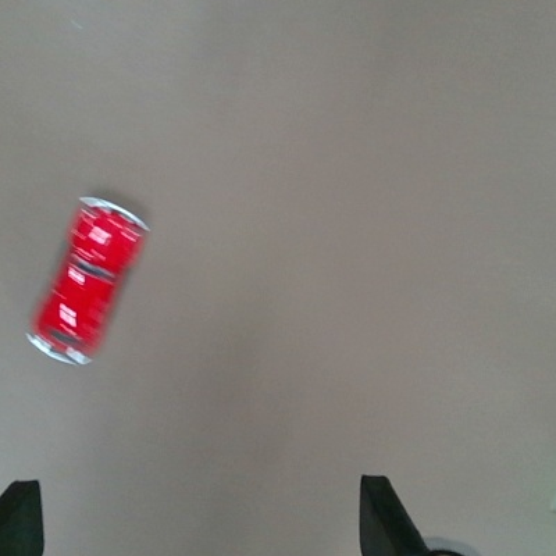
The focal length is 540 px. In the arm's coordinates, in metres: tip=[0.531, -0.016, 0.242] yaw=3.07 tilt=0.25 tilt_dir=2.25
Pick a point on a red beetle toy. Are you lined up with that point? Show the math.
Red beetle toy: at (109, 234)
Going straight down, the gripper lands at: (166, 282)
Offset right in the image ≈ -0.038 m
Offset up in the image ≈ 0.040 m
Image right, in the arm's axes = (cos(yaw), sin(yaw)) = (cos(3.07), sin(3.07)) = (-0.997, 0.072)
Image up, in the arm's axes = (-sin(yaw), cos(yaw)) = (-0.072, -0.997)
Move = offset right × image right + offset up × image up = -0.038 × (-0.997, 0.072) + 0.040 × (-0.072, -0.997) = (0.035, -0.043) m
Goal = tip + move = (0.531, -0.016) + (0.035, -0.043) = (0.566, -0.059) m
Distance to move = √(0.035² + (-0.043)²) = 0.055 m
Lined up (within 0.02 m)? 0.055 ≥ 0.02, so no
